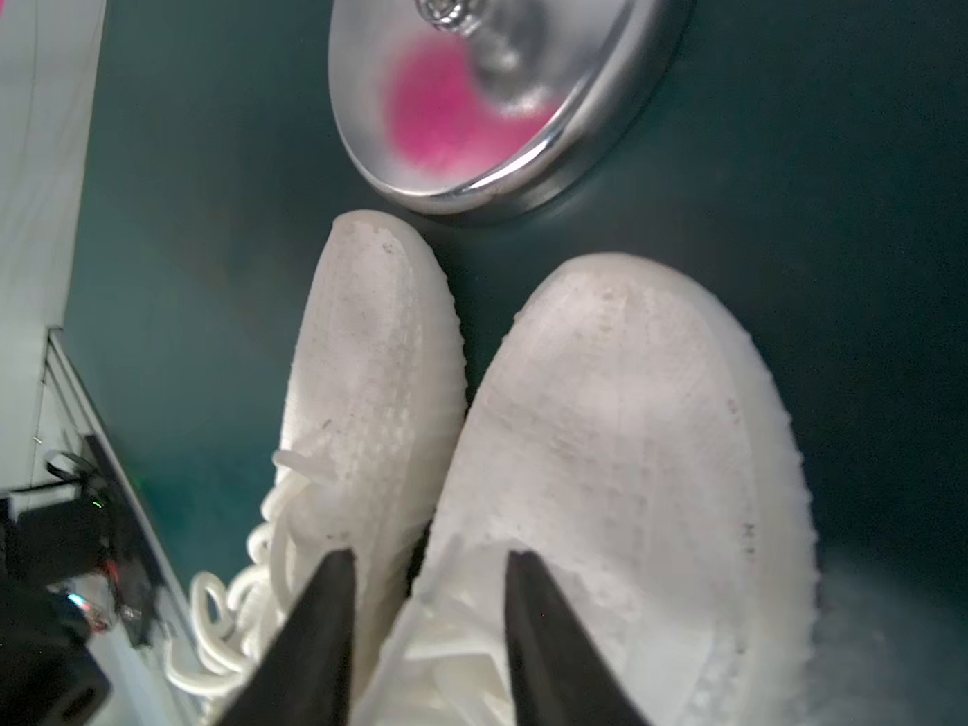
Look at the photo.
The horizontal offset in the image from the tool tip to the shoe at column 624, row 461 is 5.0 centimeters to the right.
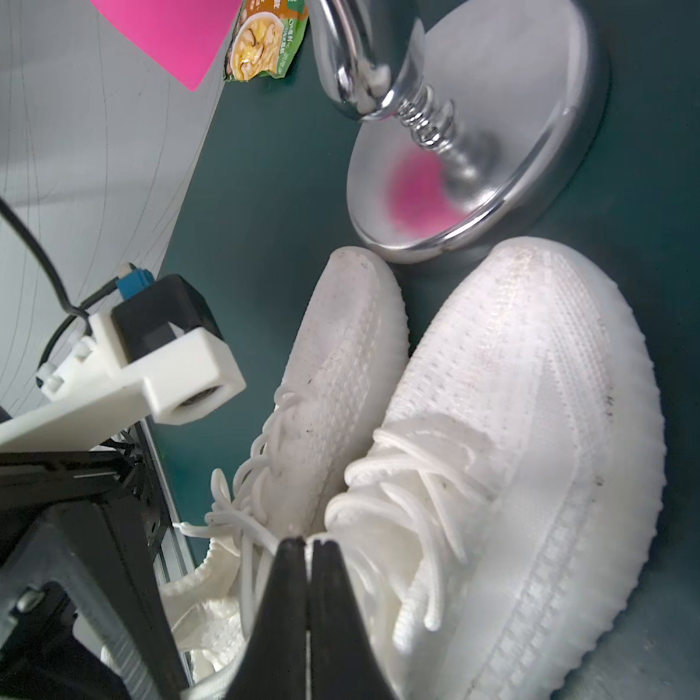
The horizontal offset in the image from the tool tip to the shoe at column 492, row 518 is 6.4 centimeters to the right.
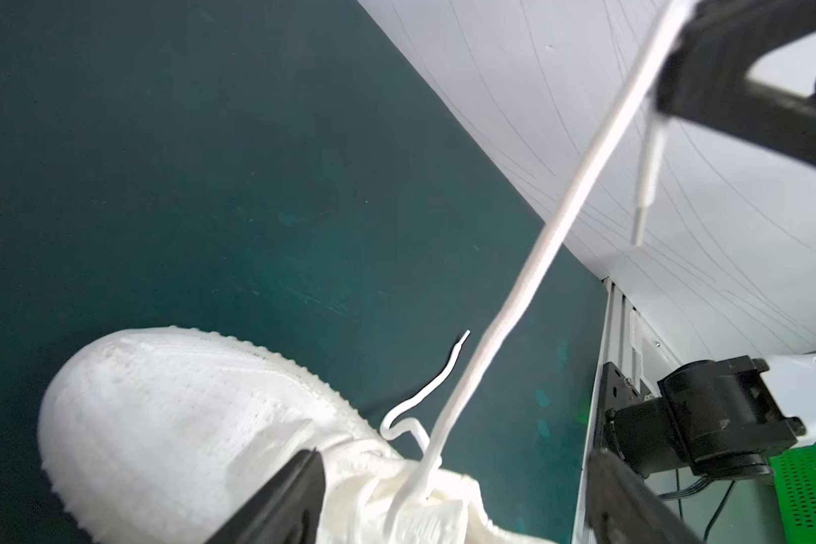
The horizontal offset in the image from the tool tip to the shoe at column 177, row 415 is 11.5 centimeters to the left.
